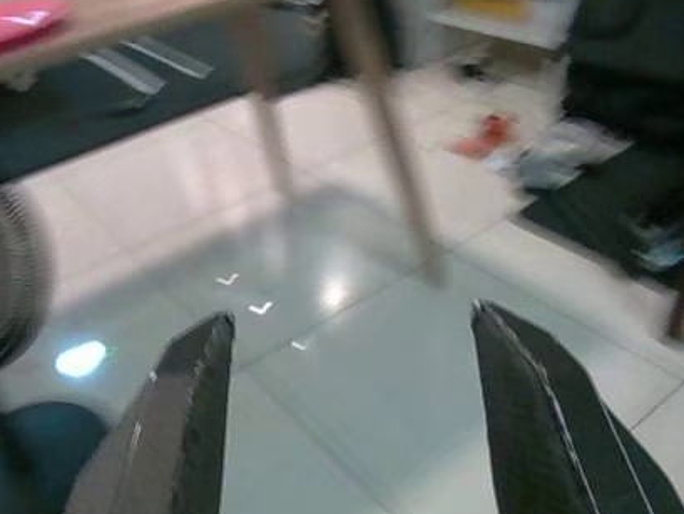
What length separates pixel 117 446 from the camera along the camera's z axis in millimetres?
81

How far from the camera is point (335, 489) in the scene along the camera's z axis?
101.8 centimetres

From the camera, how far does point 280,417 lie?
113.8 cm

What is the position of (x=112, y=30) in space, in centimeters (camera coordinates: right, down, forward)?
(-26.3, -25.9, 76.2)

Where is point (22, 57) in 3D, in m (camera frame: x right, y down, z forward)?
(-0.352, -0.219, 0.725)

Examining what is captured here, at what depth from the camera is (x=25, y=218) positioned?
0.88 m

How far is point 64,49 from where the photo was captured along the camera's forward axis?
2.435 feet

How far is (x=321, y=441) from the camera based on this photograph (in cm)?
109.3

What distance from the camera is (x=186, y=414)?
80mm

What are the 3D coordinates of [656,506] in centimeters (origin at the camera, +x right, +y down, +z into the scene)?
(3.2, 2.5, 7.2)

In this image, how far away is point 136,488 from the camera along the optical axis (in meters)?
0.07

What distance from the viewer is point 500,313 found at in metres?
0.10
